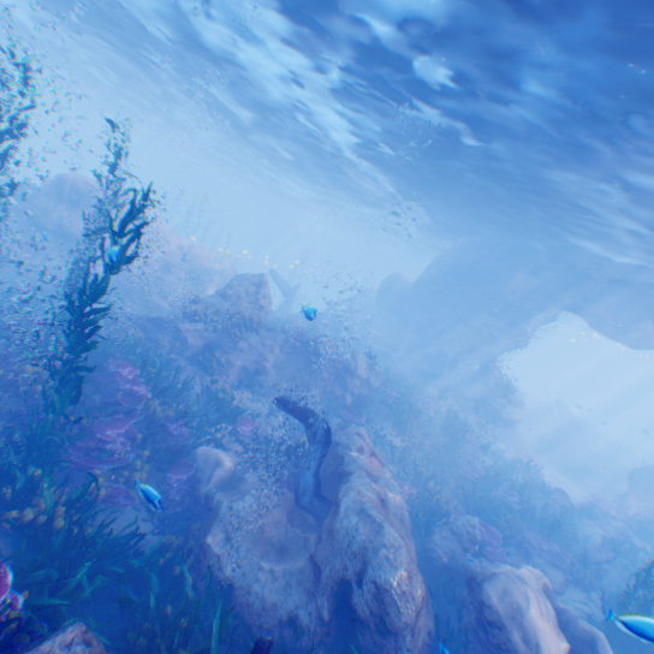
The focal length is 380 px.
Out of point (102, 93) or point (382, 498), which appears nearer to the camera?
point (382, 498)

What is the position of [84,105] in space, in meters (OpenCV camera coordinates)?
(-30.88, -28.38, 49.44)

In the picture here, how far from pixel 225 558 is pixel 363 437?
4892mm

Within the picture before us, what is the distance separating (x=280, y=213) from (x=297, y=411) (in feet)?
172

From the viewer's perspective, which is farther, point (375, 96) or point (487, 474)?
point (487, 474)

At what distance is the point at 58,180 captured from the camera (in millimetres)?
19424

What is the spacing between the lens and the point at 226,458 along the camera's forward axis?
1092 centimetres

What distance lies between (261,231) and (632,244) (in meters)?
53.8

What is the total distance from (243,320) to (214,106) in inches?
672

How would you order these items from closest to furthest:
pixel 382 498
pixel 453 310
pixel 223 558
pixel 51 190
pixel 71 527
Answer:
pixel 71 527, pixel 223 558, pixel 382 498, pixel 51 190, pixel 453 310

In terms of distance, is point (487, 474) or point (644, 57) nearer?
point (644, 57)

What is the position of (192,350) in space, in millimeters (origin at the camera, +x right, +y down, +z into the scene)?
(-5144, 891, 14989)

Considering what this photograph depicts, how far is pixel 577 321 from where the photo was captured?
45.6m

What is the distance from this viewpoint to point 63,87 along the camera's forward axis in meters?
43.2

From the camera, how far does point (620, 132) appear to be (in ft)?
33.5

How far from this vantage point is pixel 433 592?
31.5 feet

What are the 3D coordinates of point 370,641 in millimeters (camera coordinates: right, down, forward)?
(779, 5497, 6825)

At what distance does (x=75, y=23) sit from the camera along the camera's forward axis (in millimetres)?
21018

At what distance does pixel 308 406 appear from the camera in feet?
33.0

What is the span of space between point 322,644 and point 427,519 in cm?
551

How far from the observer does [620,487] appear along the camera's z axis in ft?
93.6

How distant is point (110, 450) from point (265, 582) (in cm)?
461

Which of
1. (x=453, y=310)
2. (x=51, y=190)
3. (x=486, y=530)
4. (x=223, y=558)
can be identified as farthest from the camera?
(x=453, y=310)
